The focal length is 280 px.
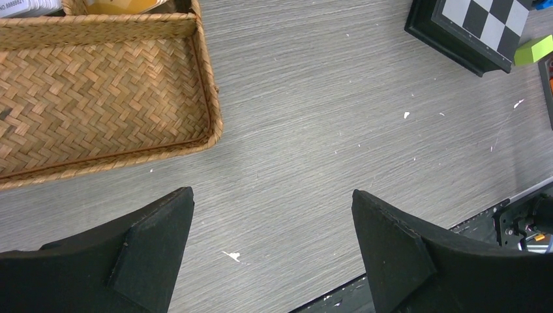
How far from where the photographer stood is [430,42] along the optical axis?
1.203 ft

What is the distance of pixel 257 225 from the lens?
0.32 m

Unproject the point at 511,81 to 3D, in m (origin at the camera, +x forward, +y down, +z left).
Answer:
(0.438, -0.119, -0.369)

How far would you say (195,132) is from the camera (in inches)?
10.96

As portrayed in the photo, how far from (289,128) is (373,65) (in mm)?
136

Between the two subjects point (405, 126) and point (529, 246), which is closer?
point (405, 126)

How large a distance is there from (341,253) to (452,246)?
313 mm

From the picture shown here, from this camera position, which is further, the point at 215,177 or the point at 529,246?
the point at 529,246

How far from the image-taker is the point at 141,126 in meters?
0.26

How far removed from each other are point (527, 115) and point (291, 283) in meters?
0.47

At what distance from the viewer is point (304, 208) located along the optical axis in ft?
1.10

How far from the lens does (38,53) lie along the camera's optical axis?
0.23 metres

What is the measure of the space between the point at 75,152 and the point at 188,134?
3.80 inches

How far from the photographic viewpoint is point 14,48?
0.21 m

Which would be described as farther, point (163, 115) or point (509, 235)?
point (509, 235)

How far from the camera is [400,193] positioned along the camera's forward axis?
386mm

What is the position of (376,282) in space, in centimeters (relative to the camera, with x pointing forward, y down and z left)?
(11.1, 5.0, -4.0)

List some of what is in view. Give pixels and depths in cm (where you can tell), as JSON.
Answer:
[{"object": "white card", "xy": [26, 6]}, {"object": "orange-tan card", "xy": [124, 5]}, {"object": "green block", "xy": [533, 49], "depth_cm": 40.9}]
